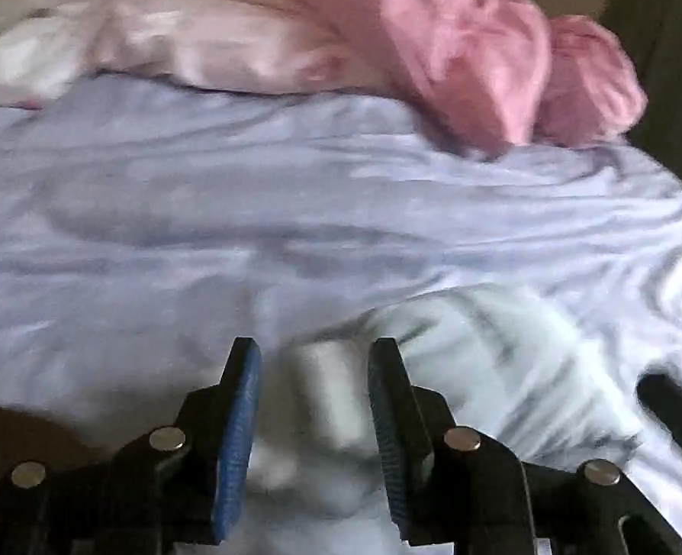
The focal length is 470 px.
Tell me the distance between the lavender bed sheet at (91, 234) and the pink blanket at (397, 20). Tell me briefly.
Somewhere around 16.9 inches.
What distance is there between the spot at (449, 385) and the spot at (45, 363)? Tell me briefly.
Around 10.6 inches, point to point.
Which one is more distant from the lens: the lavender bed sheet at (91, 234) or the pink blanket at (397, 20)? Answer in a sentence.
It's the pink blanket.
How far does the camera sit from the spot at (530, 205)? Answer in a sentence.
The camera is 19.8 inches from the spot at (530, 205).
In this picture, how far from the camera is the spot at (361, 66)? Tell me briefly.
Roughly 23.1 inches from the viewpoint.
